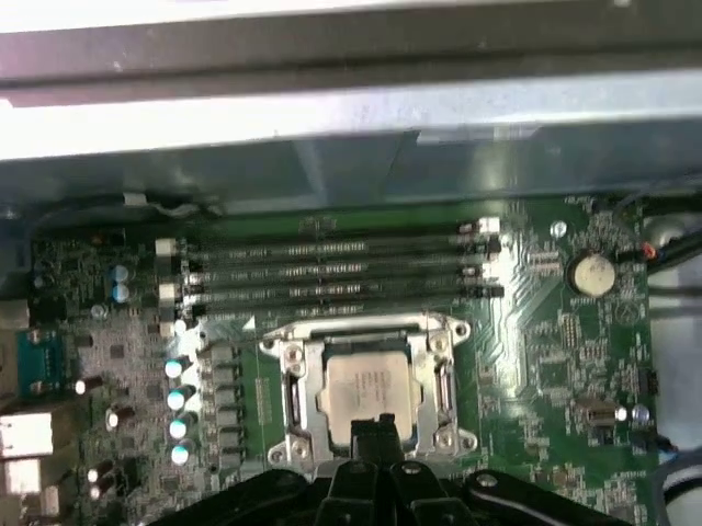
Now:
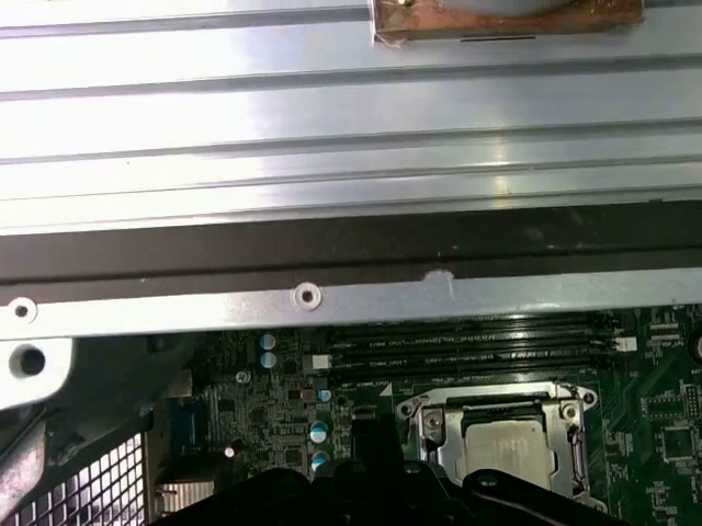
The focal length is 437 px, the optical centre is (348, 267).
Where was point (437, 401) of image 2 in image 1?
[300, 334]
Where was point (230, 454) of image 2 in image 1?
[82, 388]
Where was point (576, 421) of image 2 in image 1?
[444, 353]
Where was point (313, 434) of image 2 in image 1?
[167, 367]
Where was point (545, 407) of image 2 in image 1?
[411, 338]
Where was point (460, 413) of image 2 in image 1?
[321, 346]
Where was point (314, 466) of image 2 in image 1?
[170, 399]
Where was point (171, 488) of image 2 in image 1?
[8, 420]
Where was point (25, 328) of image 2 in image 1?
out of view
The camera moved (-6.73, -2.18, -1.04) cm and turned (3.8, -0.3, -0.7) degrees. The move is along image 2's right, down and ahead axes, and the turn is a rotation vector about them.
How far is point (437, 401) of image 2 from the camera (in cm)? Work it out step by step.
Same point in image 1: (300, 334)
Lens distortion: small
Corrected for the turn = (300, 334) rotated by (-3.8, 0.3, 0.7) degrees = (301, 363)
Parallax in x = 301 − 437 = -136 px
Pixels from centre = 301 − 348 = -47 px
Depth = (focal length × move right − pixels from centre × move ahead) / parallax = (437 × (-6.73) − (-47) × (-1.04)) / (-136) = (-2941.01 − 48.88) / (-136) = -2989.89 / (-136) = 22.0 cm
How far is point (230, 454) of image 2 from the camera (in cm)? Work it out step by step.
Same point in image 1: (82, 388)
Lens distortion: small
Corrected for the turn = (82, 388) rotated by (-3.8, 0.3, 0.7) degrees = (78, 416)
Parallax in x = 78 − 230 = -152 px
Pixels from centre = 78 − 348 = -270 px
Depth = (focal length × move right − pixels from centre × move ahead) / parallax = (437 × (-6.73) − (-270) × (-1.04)) / (-152) = (-2941.01 − 280.8) / (-152) = -3221.81 / (-152) = 21.2 cm
